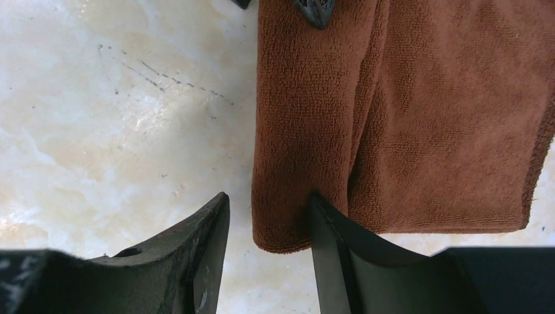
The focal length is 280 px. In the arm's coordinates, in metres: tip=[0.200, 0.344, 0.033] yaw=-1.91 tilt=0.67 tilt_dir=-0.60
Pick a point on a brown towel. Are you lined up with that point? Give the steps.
Brown towel: pixel (405, 112)
Where the gripper would land if lowered vertically: (270, 197)
Offset right in the picture ≈ 0.077 m
Offset up in the picture ≈ 0.044 m
Picture right, in the arm's axes = (cos(yaw), sin(yaw)) = (cos(-1.91), sin(-1.91)) = (-0.333, -0.943)
Picture up, in the arm's axes = (-sin(yaw), cos(yaw)) = (0.943, -0.333)
Move = offset right · picture right + offset up · picture up = 0.077 · (-0.333, -0.943) + 0.044 · (0.943, -0.333) = (0.016, -0.087) m
New position = tip + move = (0.200, 0.344) + (0.016, -0.087) = (0.216, 0.257) m
Length of the move = √(0.016² + (-0.087)²) = 0.088 m
Lined up (within 0.02 m)? 0.088 ≥ 0.02, so no
